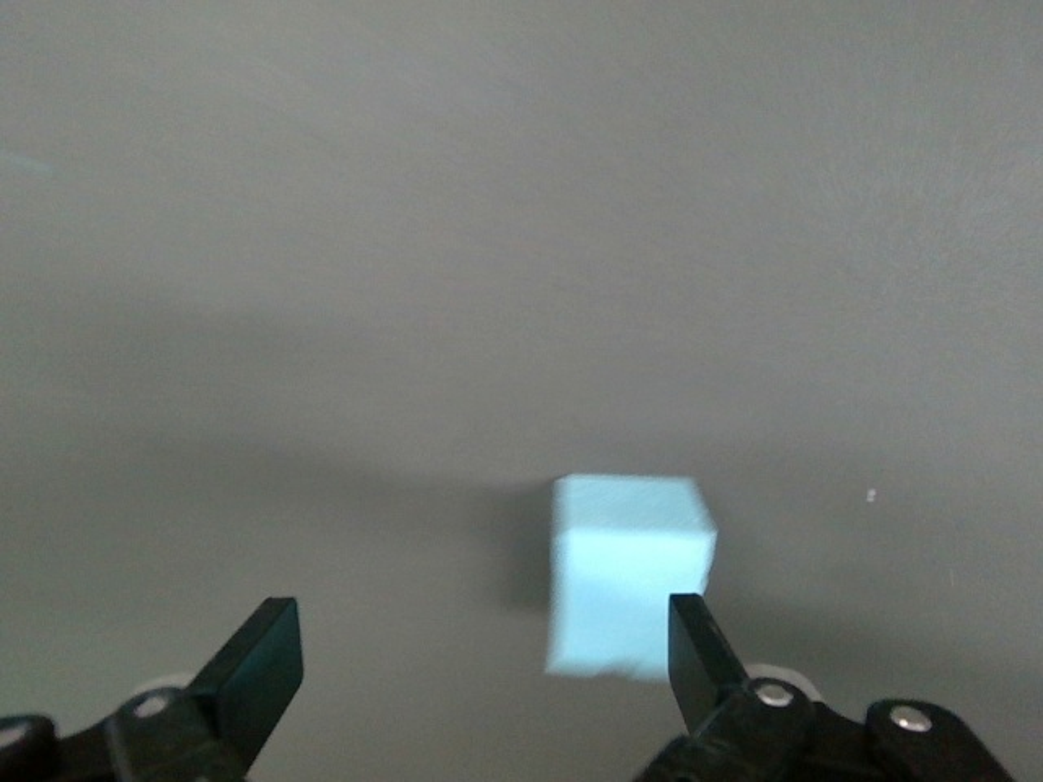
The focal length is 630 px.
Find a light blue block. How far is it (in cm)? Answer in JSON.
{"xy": [636, 538], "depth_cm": 23.7}
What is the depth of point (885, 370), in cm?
27.7
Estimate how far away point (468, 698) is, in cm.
33.1
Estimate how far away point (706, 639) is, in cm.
12.6
